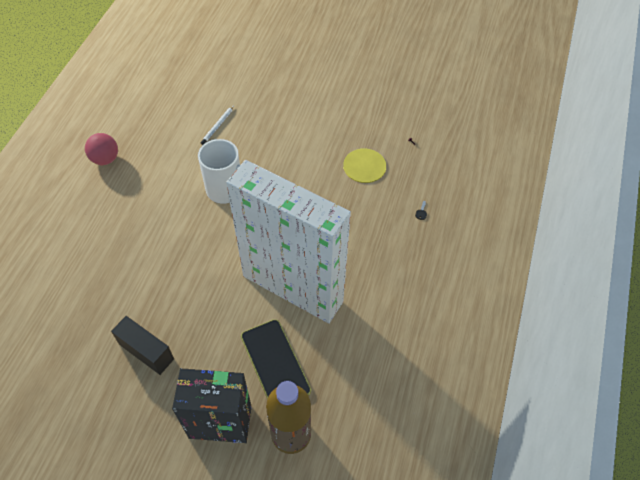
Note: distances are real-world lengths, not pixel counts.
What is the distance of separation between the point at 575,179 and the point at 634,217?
32.6 centimetres

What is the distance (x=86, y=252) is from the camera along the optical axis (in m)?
1.295

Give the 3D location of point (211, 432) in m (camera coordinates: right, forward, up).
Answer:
(-0.172, 1.062, -0.305)

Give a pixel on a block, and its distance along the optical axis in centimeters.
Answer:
(143, 345), 113.1 centimeters

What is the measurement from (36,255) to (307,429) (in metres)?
0.643

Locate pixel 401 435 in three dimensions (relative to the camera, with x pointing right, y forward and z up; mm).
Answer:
(135, 1111, -324)

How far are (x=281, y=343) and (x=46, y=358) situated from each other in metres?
0.413

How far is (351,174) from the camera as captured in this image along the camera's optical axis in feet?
4.582

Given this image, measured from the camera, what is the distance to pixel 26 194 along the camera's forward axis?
1367 mm

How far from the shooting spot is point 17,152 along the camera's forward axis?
142.6cm

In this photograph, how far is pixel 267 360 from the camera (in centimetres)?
117.0

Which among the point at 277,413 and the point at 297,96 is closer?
the point at 277,413

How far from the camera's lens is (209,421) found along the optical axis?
1013mm

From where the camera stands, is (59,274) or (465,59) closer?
(59,274)

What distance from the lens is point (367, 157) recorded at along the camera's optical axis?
142.1 centimetres

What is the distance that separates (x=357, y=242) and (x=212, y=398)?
18.19 inches

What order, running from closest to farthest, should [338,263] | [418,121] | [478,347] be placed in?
[338,263]
[478,347]
[418,121]

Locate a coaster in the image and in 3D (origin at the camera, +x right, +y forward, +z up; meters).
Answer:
(364, 165), at (0.094, 1.410, 0.157)

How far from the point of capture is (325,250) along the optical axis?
1.014m
